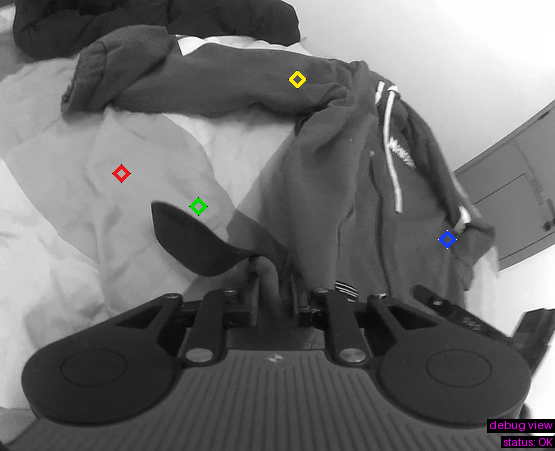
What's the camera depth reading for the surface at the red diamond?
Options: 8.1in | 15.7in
8.1in
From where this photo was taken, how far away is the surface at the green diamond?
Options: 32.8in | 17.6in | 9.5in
9.5in
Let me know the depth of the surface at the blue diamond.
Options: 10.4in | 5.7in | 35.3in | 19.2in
19.2in
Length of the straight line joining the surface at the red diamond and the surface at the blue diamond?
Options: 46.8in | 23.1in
23.1in
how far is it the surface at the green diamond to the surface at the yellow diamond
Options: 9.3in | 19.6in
9.3in
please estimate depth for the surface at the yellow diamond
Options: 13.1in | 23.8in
13.1in
